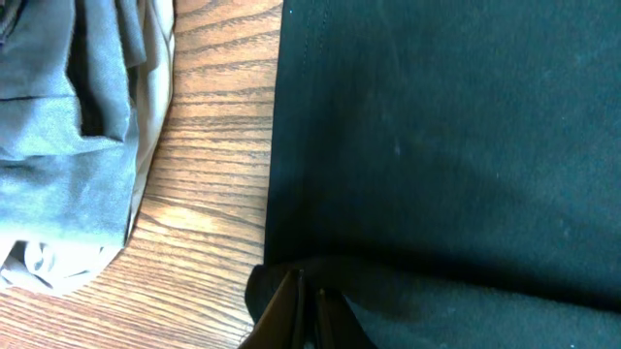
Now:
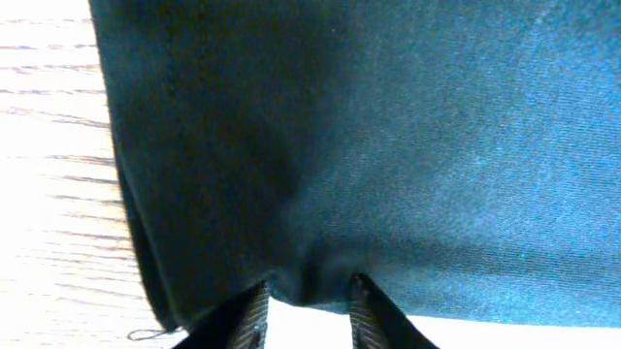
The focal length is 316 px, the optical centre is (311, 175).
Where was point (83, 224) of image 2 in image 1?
[226, 273]
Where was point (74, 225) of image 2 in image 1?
[221, 272]
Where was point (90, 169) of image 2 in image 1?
[238, 244]
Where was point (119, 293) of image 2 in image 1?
[234, 317]
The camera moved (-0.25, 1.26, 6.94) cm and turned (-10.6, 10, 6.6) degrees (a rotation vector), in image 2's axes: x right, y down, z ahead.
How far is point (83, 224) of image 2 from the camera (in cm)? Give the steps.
Same point in image 1: (226, 273)
Lens distortion: small
With the camera's turn undone = (226, 273) rotated by (10.6, -10, -6.6) degrees = (178, 228)
Shift in x = 178 - 83 = 95 px
Pixels from centre = 178 - 311 = -133 px
Depth = (focal length * move right - pixels from centre * move ahead) / shift = (316 * (-0.25) - (-133) * 6.94) / 95 = (-79 - (-923.02)) / 95 = 844.02 / 95 = 8.9 cm
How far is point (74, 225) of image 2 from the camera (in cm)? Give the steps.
Same point in image 1: (221, 272)
Lens distortion: small
With the camera's turn undone = (221, 272) rotated by (10.6, -10, -6.6) degrees = (172, 228)
Shift in x = 172 - 74 = 98 px
Pixels from centre = 172 - 311 = -139 px
Depth = (focal length * move right - pixels from centre * move ahead) / shift = (316 * (-0.25) - (-139) * 6.94) / 98 = (-79 - (-964.66)) / 98 = 885.66 / 98 = 9.0 cm
